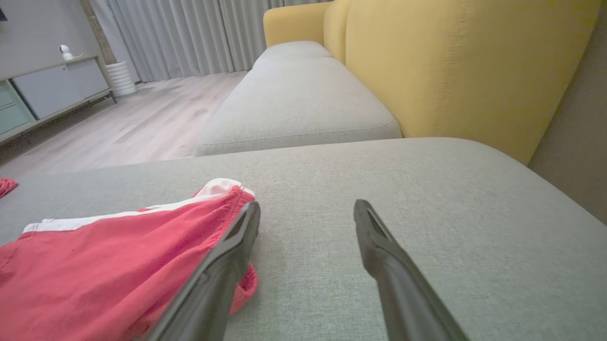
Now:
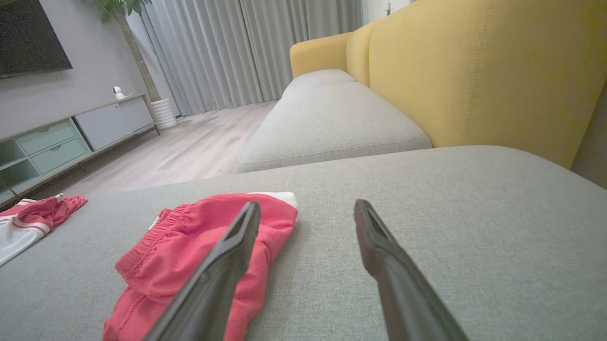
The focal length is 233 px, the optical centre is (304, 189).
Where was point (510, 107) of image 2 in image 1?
[480, 100]
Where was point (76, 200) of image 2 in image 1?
[3, 184]
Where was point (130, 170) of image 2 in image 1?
[81, 142]
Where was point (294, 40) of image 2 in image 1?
[268, 5]
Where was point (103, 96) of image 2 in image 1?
[47, 56]
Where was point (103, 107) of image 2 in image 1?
[47, 68]
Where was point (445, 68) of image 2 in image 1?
[420, 52]
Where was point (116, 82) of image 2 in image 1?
[63, 39]
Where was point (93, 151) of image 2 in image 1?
[37, 120]
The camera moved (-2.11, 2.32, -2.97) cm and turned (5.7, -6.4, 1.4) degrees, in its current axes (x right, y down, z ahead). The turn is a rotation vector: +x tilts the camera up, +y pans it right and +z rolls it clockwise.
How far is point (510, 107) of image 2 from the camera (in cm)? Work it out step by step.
Same point in image 1: (480, 100)
Lens distortion: too large to triangulate
Depth ≈ 47.5 cm
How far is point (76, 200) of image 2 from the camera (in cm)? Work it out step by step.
Same point in image 1: (3, 184)
Lens distortion: too large to triangulate
Depth ≈ 50.3 cm
